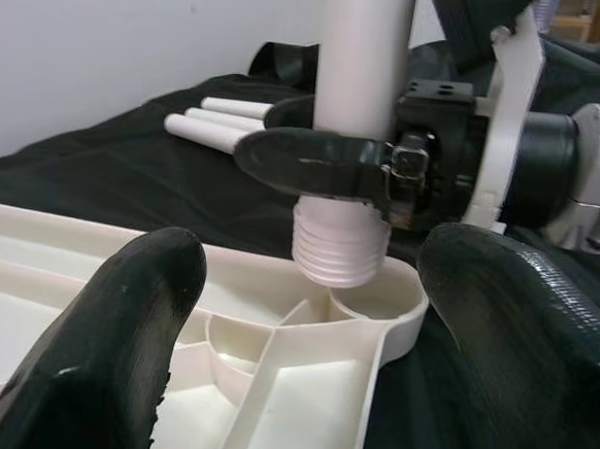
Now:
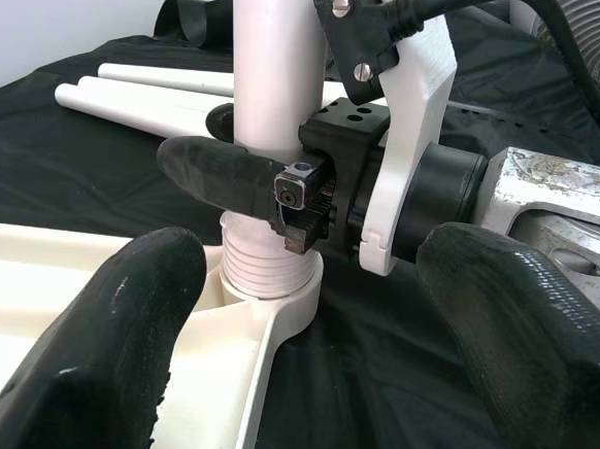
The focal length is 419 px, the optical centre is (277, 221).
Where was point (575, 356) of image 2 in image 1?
on the gripper
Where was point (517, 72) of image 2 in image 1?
out of view
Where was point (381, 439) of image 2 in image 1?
out of view
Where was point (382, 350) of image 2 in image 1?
hidden
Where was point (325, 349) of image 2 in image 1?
[425, 372]
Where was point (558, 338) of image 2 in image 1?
on the gripper
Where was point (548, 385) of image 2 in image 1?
on the gripper
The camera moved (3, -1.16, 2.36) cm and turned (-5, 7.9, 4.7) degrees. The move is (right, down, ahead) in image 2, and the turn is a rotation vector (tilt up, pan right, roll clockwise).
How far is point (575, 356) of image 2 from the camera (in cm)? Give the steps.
Match in image 1: it moves with the camera, so can't triangulate
Depth by eye ≈ 5.7 cm
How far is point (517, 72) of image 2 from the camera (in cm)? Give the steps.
Match in image 1: out of view, so can't triangulate
Depth by eye ≈ 51.3 cm
